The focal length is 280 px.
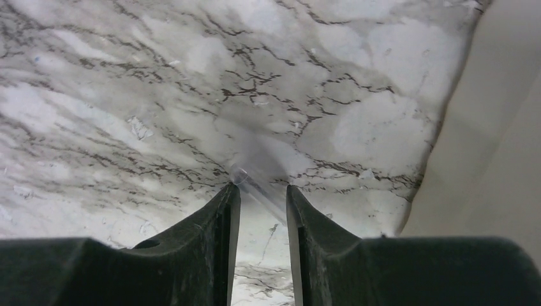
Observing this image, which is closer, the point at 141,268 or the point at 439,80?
the point at 141,268

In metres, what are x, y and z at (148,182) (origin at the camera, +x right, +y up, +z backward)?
(-0.063, -0.014, -0.141)

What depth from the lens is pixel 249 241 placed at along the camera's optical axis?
0.179 m

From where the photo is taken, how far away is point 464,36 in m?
0.121

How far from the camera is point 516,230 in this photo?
0.094 m

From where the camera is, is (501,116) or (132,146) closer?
(501,116)

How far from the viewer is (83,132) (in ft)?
0.396

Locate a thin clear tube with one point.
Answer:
(260, 191)

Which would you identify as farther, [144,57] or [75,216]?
[75,216]

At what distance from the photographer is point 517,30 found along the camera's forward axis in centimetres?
9.9

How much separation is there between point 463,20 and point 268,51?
8.5 cm

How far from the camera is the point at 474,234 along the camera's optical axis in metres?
0.115

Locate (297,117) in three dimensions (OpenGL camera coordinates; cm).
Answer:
(1.2, 1.8, -13.2)

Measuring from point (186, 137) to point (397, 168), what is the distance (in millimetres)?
119

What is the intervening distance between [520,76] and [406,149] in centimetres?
6.5

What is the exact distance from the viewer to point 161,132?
0.126m

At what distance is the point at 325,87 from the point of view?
126 mm

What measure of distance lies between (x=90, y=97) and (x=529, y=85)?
16.2 centimetres
